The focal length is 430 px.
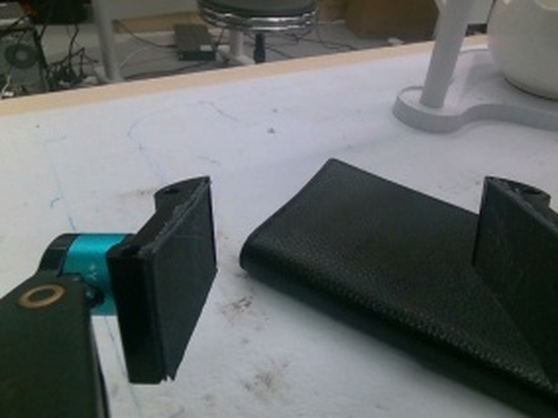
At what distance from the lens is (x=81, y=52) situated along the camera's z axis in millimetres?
1922

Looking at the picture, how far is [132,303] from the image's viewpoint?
76mm

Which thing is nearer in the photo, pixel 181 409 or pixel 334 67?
pixel 181 409

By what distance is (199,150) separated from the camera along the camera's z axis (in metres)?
0.292

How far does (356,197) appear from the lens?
229 millimetres

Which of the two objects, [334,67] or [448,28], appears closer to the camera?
[448,28]

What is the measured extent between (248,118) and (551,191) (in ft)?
0.732

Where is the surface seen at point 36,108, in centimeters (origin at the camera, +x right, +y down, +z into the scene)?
(-17.8, -7.4, 32.5)

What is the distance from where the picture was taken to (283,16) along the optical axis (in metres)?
1.035

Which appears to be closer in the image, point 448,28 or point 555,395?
point 555,395

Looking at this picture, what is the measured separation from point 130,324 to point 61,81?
192.6 cm

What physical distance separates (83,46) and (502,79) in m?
2.033

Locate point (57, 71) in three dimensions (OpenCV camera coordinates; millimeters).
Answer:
(-870, -545, 1735)

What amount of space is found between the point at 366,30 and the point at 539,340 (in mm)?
2629

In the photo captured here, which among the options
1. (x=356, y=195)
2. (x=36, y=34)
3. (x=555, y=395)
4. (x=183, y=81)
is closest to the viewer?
(x=555, y=395)

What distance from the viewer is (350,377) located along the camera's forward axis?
168mm

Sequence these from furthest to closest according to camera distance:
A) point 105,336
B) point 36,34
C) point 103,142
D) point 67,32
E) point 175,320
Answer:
point 67,32
point 36,34
point 103,142
point 105,336
point 175,320

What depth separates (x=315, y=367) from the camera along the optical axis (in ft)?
0.561

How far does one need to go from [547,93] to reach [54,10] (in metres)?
2.555

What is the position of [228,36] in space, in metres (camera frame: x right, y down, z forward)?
(-0.235, -0.825, 2.038)

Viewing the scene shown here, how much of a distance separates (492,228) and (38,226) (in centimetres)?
21.6

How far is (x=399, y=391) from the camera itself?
6.47 inches

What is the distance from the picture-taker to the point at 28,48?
1.376 meters
